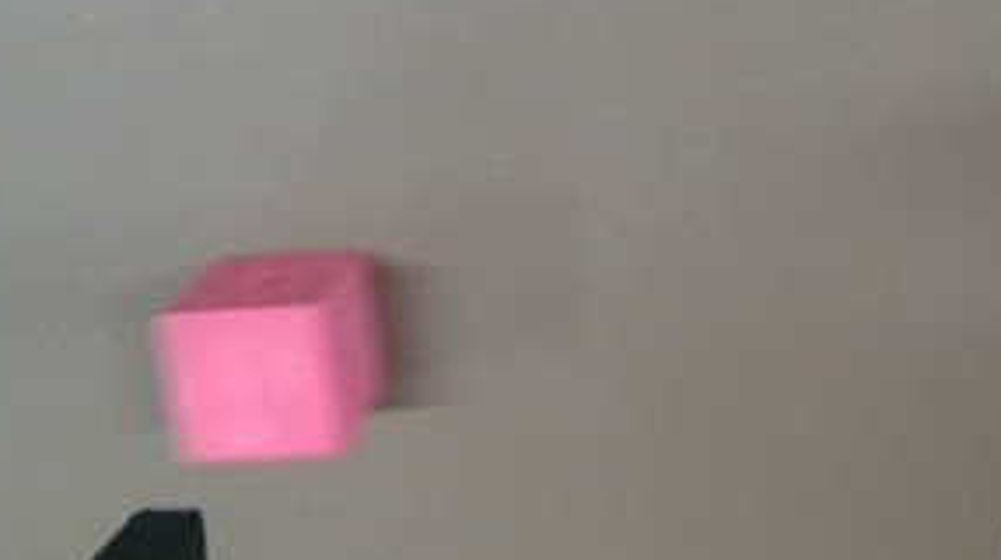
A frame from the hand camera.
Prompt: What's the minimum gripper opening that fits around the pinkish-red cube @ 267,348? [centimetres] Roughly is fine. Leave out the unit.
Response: 8

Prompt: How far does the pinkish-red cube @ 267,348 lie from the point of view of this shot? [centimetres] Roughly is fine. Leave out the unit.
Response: 49

